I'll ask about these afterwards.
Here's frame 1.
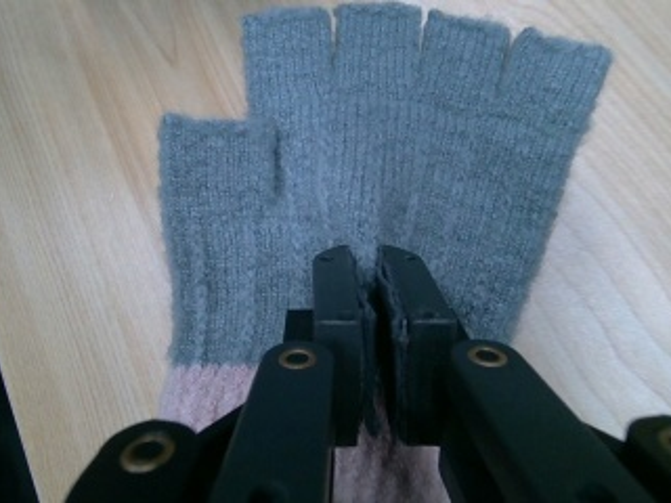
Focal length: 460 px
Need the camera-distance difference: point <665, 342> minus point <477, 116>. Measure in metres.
0.061

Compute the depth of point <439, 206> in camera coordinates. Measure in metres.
0.114

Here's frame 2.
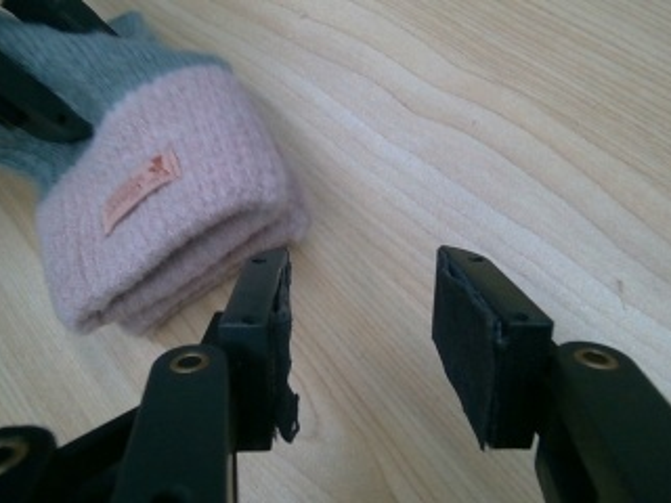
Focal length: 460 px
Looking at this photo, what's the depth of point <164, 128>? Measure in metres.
0.142

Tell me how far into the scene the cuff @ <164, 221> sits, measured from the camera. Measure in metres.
0.129

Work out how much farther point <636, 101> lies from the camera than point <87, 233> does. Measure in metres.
0.035

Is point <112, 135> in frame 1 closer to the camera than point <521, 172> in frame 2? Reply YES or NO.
NO.

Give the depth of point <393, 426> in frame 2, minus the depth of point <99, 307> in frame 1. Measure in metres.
-0.049

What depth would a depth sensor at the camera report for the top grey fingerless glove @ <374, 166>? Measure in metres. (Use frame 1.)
0.114

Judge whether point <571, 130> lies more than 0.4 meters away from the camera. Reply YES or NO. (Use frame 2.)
NO.

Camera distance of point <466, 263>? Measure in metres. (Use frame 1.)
0.116

